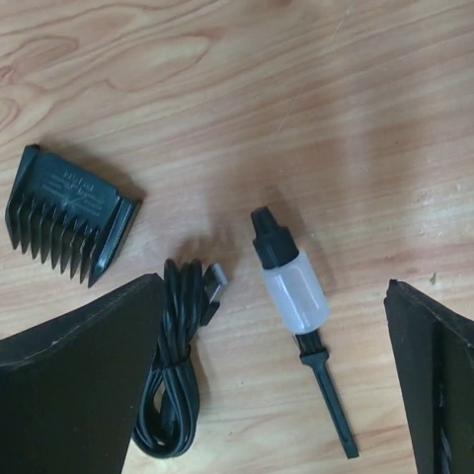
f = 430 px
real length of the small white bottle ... 2.1 in
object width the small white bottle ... 0.8 in
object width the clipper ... 1.9 in
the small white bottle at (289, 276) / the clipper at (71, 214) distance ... 3.7 in
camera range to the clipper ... 6.9 in
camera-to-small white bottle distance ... 6.6 in
